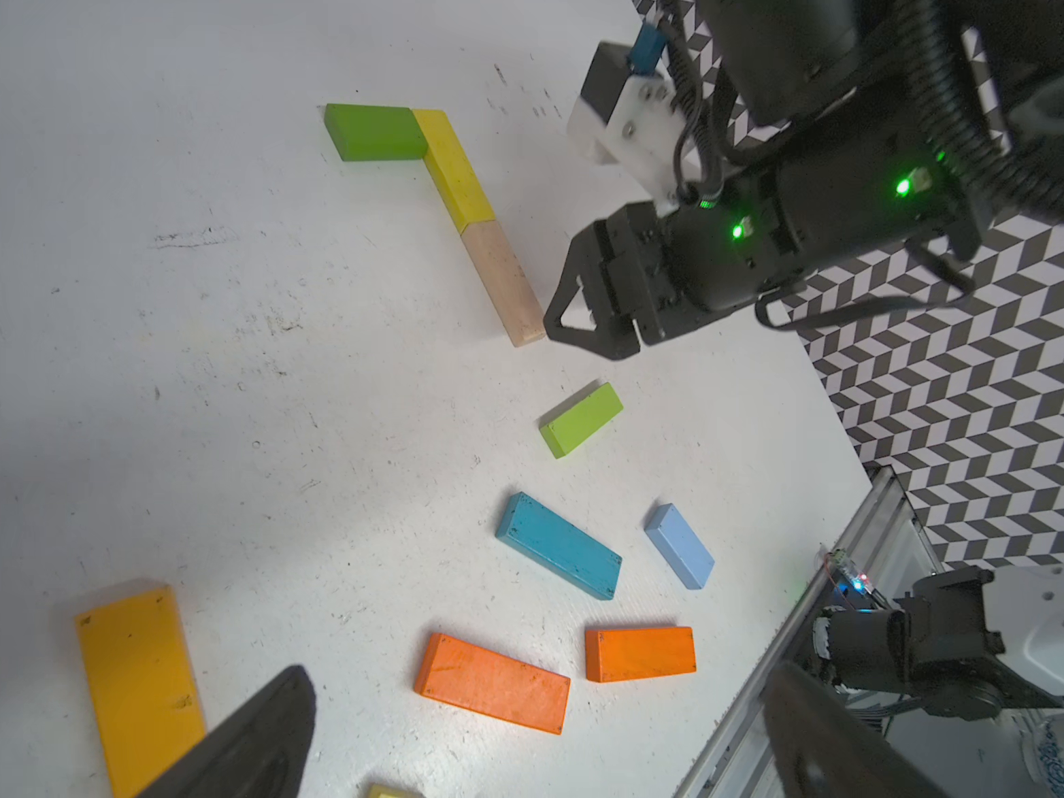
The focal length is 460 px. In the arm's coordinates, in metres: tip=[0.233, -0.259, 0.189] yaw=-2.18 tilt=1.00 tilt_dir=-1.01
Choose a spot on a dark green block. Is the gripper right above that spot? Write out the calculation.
Dark green block: at (375, 132)
Going straight down, the gripper lands at: (340, 648)
Gap right in the picture: about -0.027 m (measured parallel to the ground, though from here the point appears right of the landing spot)
Gap up in the picture: about 0.302 m
Picture right, in the arm's axes = (cos(yaw), sin(yaw)) = (cos(-2.18), sin(-2.18)) = (-0.572, -0.820)
Picture up, in the arm's axes = (-sin(yaw), cos(yaw)) = (0.820, -0.572)
Move = gap right * picture right + gap up * picture up = -0.027 * (-0.572, -0.820) + 0.302 * (0.820, -0.572) = (0.263, -0.151) m
New position = tip + move = (0.233, -0.259) + (0.263, -0.151) = (0.496, -0.410) m
Distance to move = sqrt(0.263^2 + (-0.151)^2) = 0.303 m
Lined up (within 0.02 m)? 0.303 >= 0.02, so no
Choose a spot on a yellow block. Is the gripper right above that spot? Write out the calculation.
Yellow block: at (454, 169)
Going straight down, the gripper lands at: (340, 648)
Gap right in the picture: about 0.032 m
Gap up in the picture: about 0.305 m
Picture right, in the arm's axes = (cos(yaw), sin(yaw)) = (cos(-2.18), sin(-2.18)) = (-0.572, -0.820)
Picture up, in the arm's axes = (-sin(yaw), cos(yaw)) = (0.820, -0.572)
Move = gap right * picture right + gap up * picture up = 0.032 * (-0.572, -0.820) + 0.305 * (0.820, -0.572) = (0.232, -0.201) m
New position = tip + move = (0.233, -0.259) + (0.232, -0.201) = (0.465, -0.460) m
Distance to move = sqrt(0.232^2 + (-0.201)^2) = 0.307 m
Lined up (within 0.02 m)? 0.307 >= 0.02, so no
